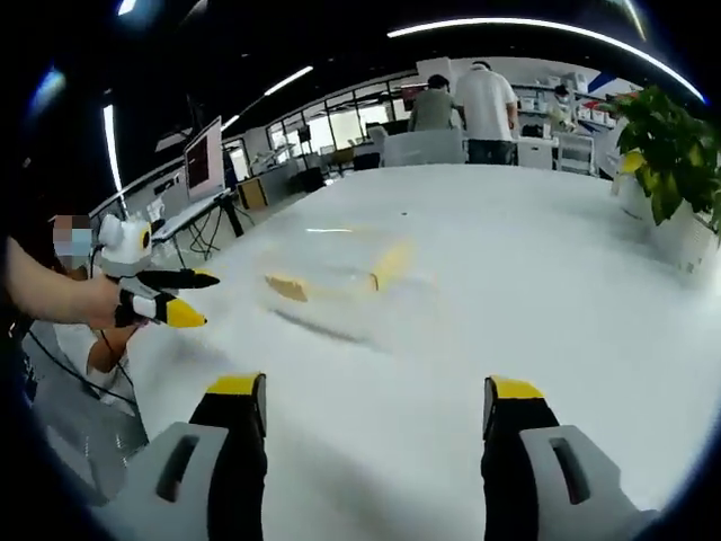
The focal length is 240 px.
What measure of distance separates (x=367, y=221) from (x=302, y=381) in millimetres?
379

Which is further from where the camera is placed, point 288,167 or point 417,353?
point 288,167

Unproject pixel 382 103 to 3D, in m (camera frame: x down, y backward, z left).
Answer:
(-3.929, -4.444, -0.302)

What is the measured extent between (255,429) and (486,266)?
30.6 cm

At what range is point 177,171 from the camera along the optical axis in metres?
3.524

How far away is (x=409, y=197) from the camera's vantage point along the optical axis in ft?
1.970

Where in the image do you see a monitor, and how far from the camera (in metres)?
(205,160), 0.592 metres

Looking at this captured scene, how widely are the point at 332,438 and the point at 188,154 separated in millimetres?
1024

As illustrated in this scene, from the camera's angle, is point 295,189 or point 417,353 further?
point 295,189

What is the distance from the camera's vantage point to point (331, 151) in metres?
5.120

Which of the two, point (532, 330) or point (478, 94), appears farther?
point (478, 94)

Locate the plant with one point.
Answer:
(666, 147)

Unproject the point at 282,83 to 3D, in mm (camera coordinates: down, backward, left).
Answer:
(-4035, -3599, 1841)

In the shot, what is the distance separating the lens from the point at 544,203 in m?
0.426

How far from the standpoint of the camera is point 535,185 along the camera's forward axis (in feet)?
1.766

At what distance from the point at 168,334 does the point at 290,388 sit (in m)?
0.316

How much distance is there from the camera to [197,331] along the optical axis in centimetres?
30.4

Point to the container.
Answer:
(332, 269)

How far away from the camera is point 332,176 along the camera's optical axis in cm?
501.7

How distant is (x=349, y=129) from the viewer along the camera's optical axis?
16.098ft
